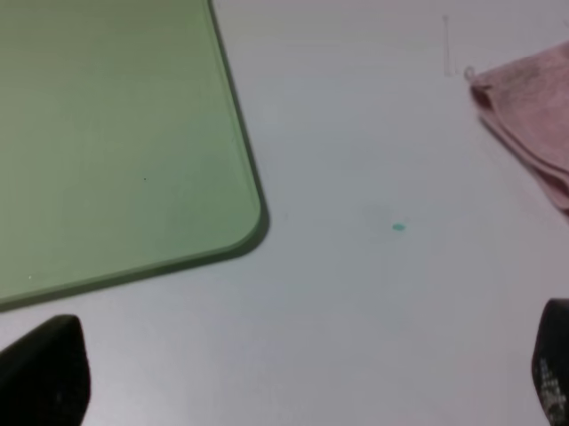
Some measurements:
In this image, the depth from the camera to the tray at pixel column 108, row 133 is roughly 46.8cm.
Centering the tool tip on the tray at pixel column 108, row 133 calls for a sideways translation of 15.8cm left.
